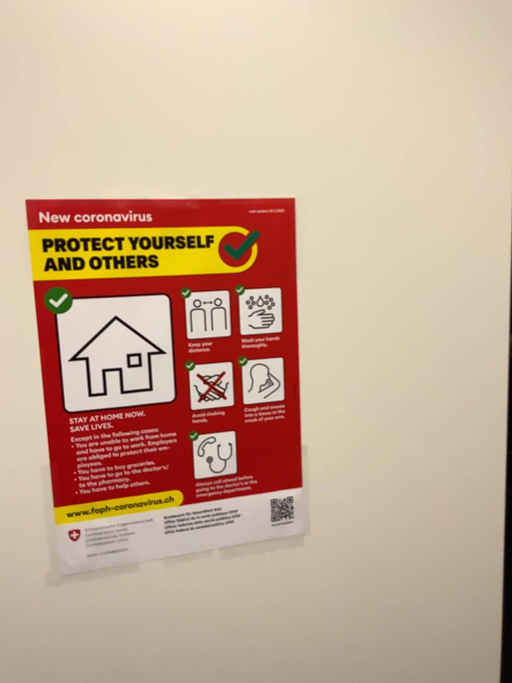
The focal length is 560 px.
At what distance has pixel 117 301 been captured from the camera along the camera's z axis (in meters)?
0.63

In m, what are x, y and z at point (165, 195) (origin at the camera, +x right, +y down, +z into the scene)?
(-0.10, -0.15, 0.63)

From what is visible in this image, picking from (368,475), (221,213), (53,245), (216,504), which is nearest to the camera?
(53,245)

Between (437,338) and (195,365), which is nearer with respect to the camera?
(195,365)

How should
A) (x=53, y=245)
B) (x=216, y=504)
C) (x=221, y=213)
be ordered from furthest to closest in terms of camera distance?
(x=216, y=504), (x=221, y=213), (x=53, y=245)

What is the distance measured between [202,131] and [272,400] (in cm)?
32

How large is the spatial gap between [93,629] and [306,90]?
0.68m

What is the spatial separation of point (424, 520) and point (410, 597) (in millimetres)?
110

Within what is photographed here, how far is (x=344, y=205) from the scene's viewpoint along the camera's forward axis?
2.23ft

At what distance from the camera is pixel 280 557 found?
28.5 inches

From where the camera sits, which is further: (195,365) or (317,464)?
(317,464)

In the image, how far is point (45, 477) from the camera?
0.63 metres

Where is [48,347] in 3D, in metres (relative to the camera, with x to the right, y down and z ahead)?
(-0.23, 0.01, 0.61)

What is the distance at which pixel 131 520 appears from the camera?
0.66 metres

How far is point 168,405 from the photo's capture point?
655mm

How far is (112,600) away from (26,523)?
138 millimetres

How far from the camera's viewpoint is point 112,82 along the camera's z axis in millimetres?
594

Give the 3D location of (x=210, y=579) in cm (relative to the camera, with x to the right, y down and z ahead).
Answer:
(-5, 30, 70)

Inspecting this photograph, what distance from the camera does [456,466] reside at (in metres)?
0.77

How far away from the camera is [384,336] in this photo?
719 mm

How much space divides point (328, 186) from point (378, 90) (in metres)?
0.13

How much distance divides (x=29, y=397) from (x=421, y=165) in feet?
1.77

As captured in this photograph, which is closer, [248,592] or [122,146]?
[122,146]
